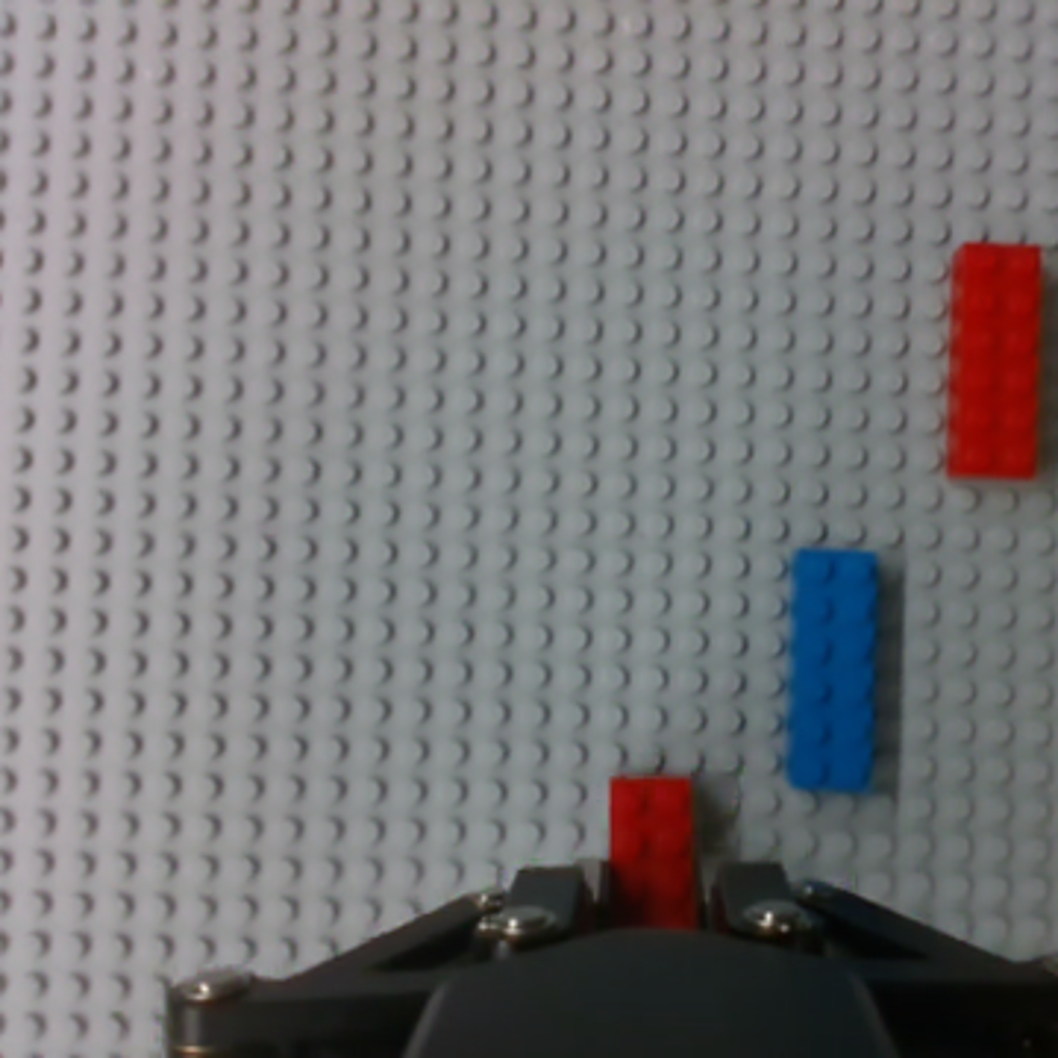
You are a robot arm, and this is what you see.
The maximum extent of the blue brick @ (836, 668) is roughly 5 cm.
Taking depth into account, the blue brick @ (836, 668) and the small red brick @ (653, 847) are 5 cm apart.
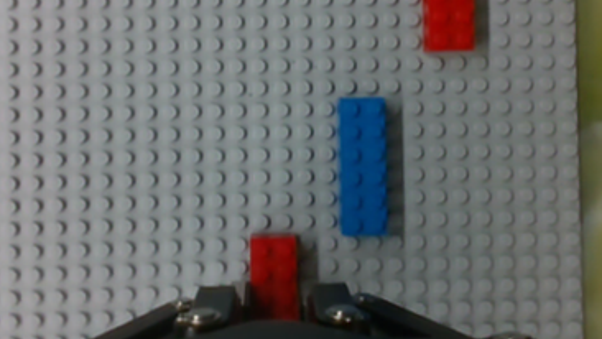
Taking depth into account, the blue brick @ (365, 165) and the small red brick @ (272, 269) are 5 cm apart.
